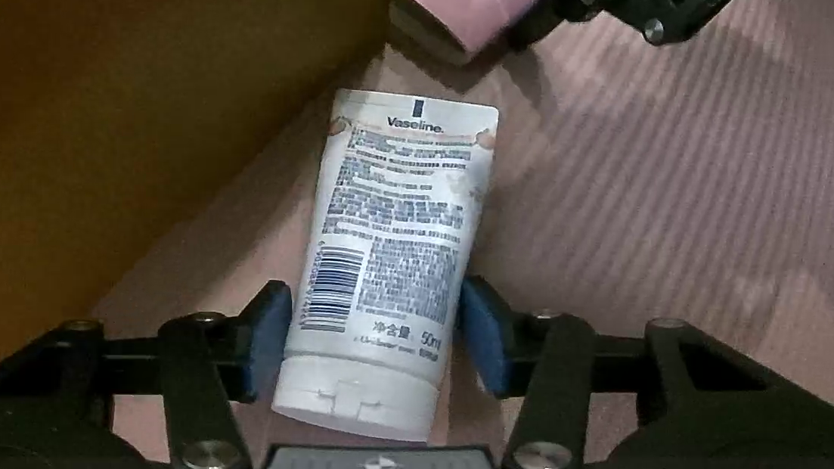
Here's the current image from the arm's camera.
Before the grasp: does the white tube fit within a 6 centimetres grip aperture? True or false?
true
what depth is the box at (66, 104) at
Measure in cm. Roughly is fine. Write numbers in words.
eleven centimetres
